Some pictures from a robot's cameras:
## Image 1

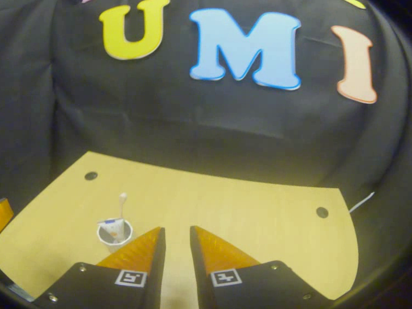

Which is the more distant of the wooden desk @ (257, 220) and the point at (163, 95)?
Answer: The point at (163, 95)
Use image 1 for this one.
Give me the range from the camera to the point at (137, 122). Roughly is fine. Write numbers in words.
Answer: Six hundred fifty-seven millimetres
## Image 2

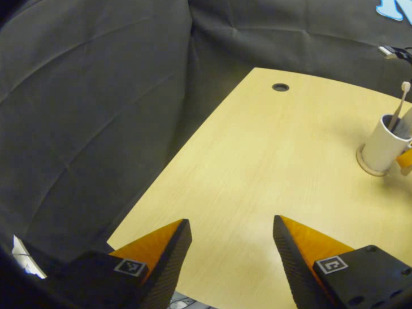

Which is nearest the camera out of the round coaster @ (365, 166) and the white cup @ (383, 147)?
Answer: The white cup
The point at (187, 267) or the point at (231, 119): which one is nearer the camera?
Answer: The point at (187, 267)
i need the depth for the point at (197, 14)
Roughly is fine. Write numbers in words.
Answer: Six hundred thirteen millimetres
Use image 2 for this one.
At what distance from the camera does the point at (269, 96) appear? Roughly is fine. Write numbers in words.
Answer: Five hundred fifty millimetres
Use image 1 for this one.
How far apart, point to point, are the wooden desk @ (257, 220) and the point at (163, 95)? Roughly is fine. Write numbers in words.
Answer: Five hundred sixty-three millimetres
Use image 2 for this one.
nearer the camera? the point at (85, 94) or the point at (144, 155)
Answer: The point at (85, 94)
